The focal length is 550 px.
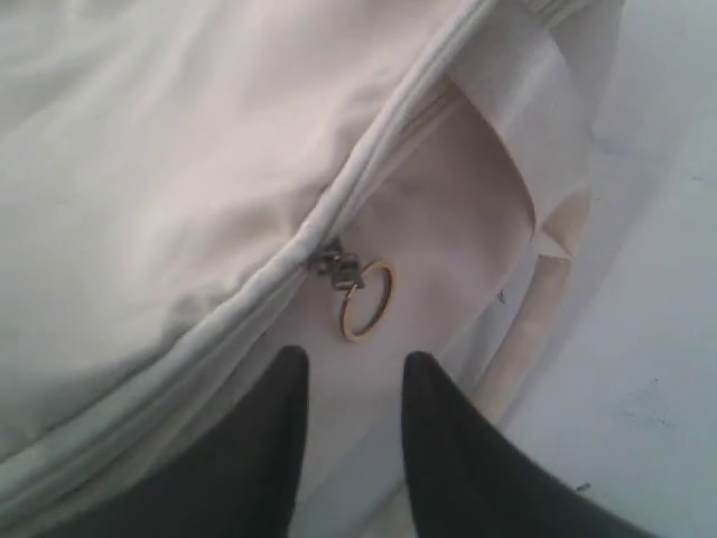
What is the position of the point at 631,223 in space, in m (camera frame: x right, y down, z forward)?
(0.153, -0.012, 0.311)

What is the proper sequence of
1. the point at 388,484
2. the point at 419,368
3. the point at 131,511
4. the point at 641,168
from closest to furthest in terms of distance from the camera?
the point at 131,511 < the point at 419,368 < the point at 388,484 < the point at 641,168

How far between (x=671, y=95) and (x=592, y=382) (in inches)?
7.06

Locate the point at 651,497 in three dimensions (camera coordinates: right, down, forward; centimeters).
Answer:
(14.4, 12.3, 27.3)

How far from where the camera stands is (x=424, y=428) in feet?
0.311

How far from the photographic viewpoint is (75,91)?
0.815ft

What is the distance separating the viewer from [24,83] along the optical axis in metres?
0.253

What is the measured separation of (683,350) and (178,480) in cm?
29.6

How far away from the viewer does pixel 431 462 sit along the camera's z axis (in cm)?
8.9

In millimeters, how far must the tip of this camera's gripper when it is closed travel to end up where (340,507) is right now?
179

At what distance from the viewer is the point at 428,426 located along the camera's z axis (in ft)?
0.299

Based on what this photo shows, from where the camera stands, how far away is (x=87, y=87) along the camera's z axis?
0.248 m

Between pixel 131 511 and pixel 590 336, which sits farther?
pixel 590 336

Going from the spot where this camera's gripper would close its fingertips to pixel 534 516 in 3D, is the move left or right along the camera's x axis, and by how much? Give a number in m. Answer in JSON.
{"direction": "right", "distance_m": 0.021}

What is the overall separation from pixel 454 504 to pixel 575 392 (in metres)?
0.240

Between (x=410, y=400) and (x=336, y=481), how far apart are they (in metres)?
0.190

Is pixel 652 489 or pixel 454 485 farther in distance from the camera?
pixel 652 489

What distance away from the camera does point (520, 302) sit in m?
0.299

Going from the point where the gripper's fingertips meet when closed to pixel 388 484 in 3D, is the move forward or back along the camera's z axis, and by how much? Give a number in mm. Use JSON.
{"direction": "forward", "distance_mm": 154}

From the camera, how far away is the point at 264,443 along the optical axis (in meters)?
0.079

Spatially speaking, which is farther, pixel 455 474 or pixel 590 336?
pixel 590 336

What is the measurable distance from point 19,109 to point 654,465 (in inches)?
13.53

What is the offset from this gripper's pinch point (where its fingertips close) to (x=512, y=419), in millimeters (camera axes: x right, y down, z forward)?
(79, 57, 163)

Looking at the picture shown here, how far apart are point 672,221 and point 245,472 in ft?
1.014

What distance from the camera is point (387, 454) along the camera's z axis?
0.913ft

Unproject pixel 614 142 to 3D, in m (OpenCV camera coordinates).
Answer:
(0.150, -0.060, 0.325)

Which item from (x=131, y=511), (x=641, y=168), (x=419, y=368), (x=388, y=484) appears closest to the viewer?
(x=131, y=511)
